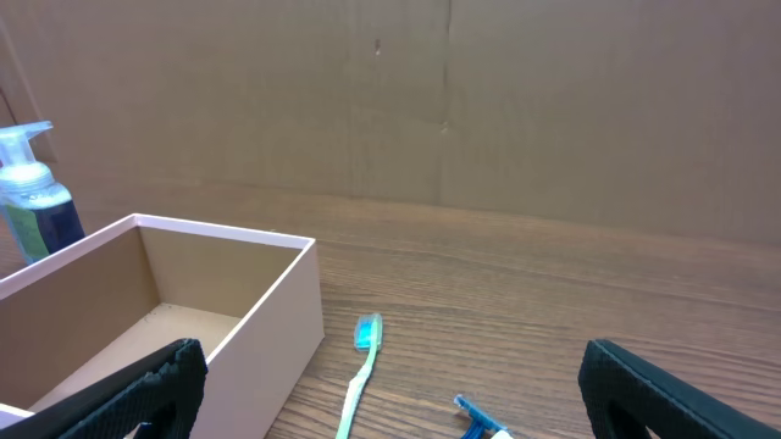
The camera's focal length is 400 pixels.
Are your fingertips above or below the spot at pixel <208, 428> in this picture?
In the picture, the fingertips are above the spot at pixel <208, 428>.
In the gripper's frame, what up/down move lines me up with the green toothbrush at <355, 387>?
The up/down move of the end effector in its own frame that lines it up with the green toothbrush at <355, 387> is 173 mm down.
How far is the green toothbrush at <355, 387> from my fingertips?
Distance is 230 mm.
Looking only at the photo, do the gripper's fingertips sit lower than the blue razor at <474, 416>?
No.
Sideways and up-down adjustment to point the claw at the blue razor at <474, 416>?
60 mm right and 170 mm down should do it.
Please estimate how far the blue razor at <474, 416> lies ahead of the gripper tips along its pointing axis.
About 122 mm, forward only.
